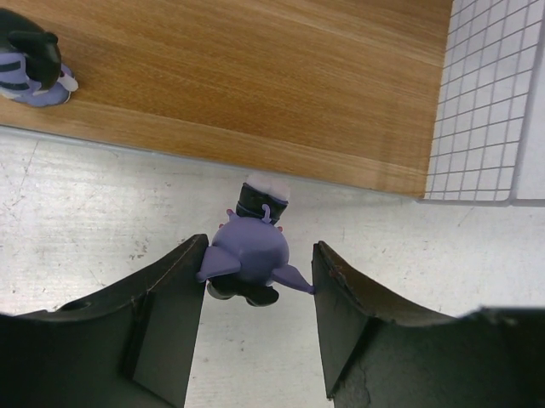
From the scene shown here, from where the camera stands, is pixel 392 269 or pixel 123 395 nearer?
pixel 123 395

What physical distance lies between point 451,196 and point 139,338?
8.11 inches

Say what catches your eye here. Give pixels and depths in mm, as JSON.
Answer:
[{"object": "dark toy", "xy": [29, 59], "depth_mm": 126}, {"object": "table", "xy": [77, 212], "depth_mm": 191}]

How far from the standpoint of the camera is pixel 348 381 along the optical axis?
0.073 m

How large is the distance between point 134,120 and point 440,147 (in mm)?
200

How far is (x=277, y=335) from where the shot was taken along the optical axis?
22.6 cm

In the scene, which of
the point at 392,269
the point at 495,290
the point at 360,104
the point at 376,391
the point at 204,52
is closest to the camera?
the point at 376,391

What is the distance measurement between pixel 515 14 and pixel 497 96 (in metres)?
0.047

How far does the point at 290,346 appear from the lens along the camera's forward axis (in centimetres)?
22.9

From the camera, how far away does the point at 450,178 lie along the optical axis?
218 mm

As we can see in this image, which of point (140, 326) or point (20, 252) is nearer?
point (140, 326)

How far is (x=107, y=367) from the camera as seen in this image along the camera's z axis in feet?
0.195

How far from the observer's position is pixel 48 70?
0.445 ft

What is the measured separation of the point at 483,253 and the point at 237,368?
214 mm

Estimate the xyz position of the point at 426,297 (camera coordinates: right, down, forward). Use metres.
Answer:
(0.120, 0.070, 0.258)

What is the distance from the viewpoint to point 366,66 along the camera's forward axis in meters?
0.222

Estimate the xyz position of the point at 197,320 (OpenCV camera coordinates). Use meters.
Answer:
(-0.027, 0.043, 0.126)

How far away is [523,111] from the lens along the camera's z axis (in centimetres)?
17.6
